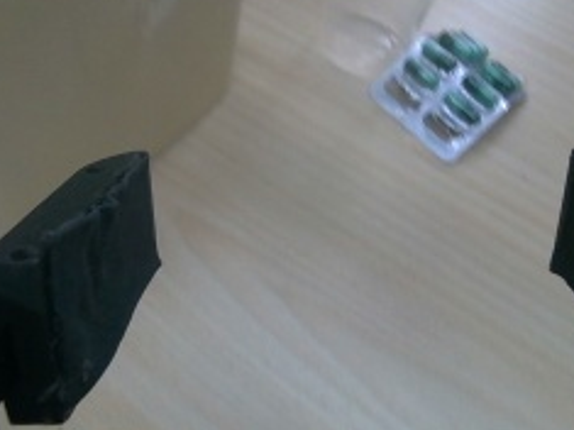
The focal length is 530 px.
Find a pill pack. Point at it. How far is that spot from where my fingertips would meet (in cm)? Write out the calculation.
Where the fingertips would meet: pixel (348, 170), depth ≈ 11.2 cm
Pill pack: pixel (445, 89), depth ≈ 26.8 cm
Ahead = object depth − fingertip depth = 26.8 − 11.2 = 15.6 cm
Right of the fingertips ≈ 6.1 cm
Down from the fingertips ≈ -3.2 cm
Distance = √(ahead² + right² + down²) = √(15.6² + 6.1² + (-3.2)²) = 17.1 cm
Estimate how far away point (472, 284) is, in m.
0.223
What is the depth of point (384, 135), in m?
0.262
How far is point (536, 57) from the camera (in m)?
0.316
